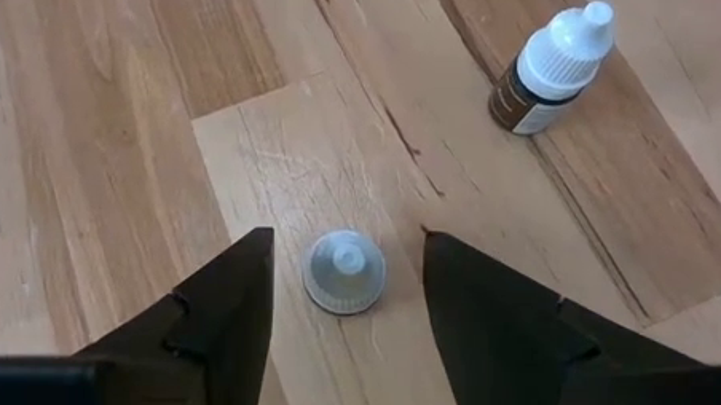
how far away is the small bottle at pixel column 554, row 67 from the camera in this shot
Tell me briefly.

The camera sees the small bottle at pixel column 554, row 67 at a depth of 121mm.

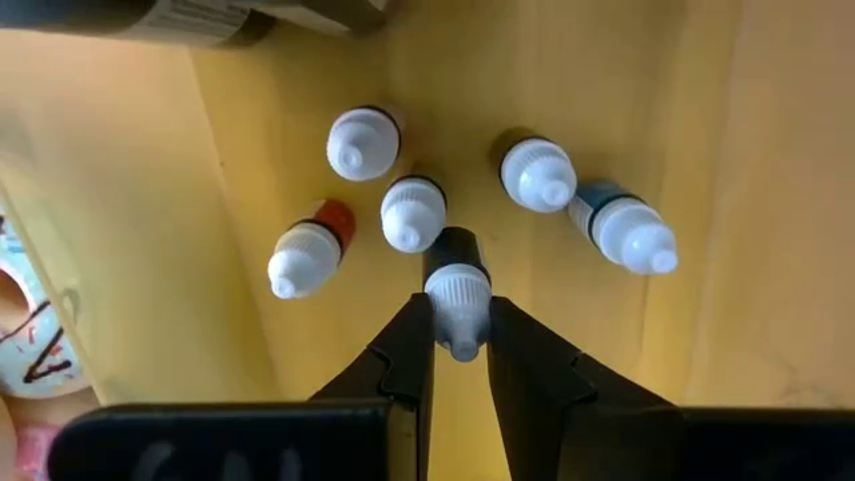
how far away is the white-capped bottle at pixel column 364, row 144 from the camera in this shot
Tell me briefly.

The camera sees the white-capped bottle at pixel column 364, row 144 at a depth of 99mm.

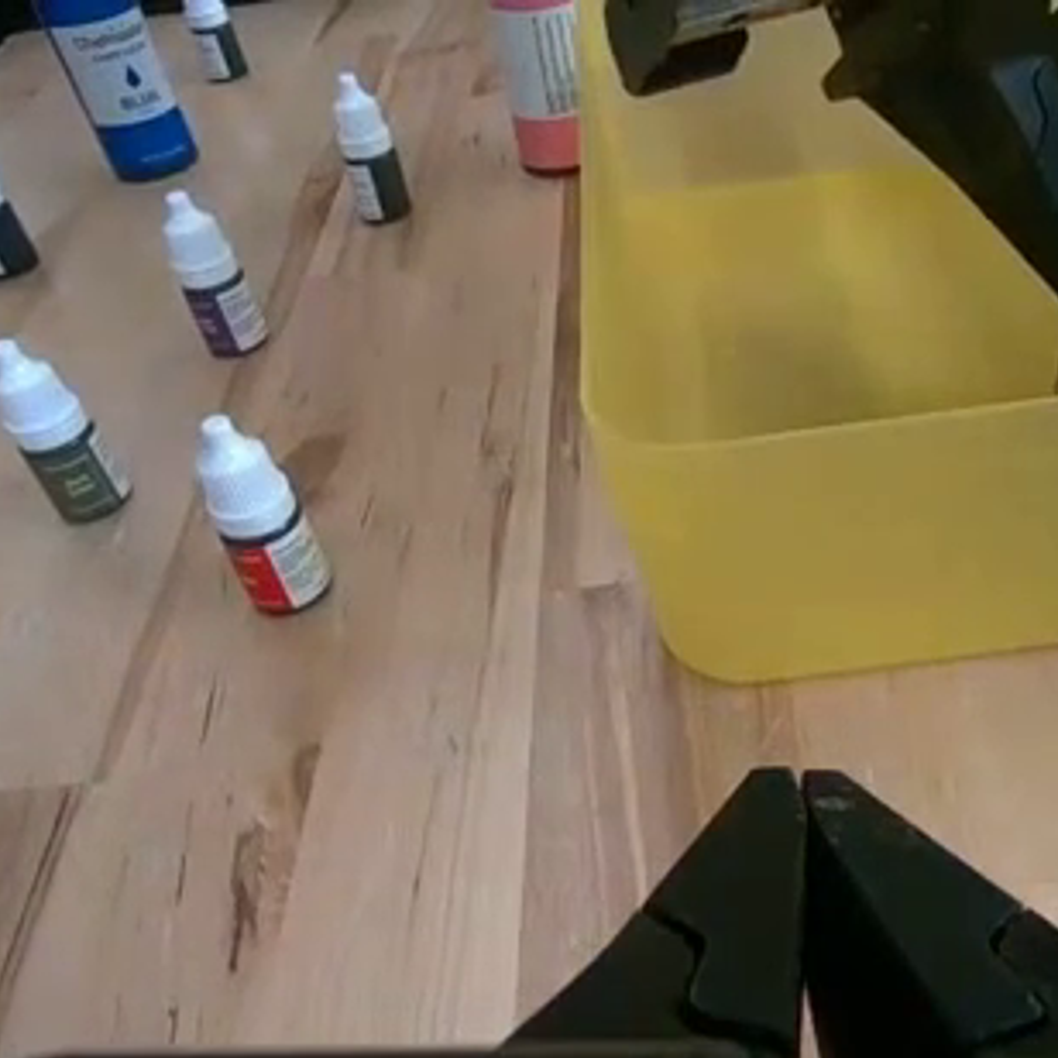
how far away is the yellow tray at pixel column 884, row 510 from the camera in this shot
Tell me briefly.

The camera sees the yellow tray at pixel column 884, row 510 at a depth of 191mm.

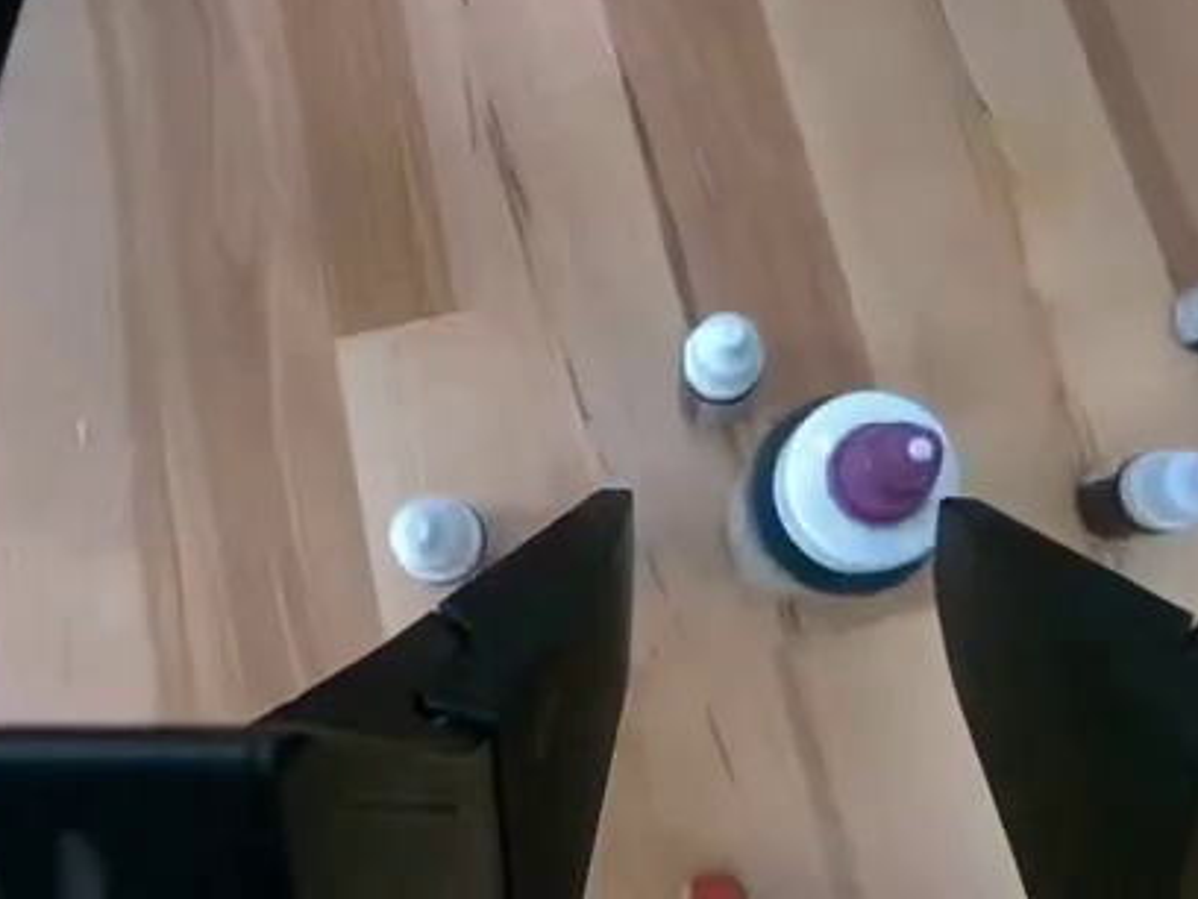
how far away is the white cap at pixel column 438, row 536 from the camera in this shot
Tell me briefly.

The camera sees the white cap at pixel column 438, row 536 at a depth of 190mm.

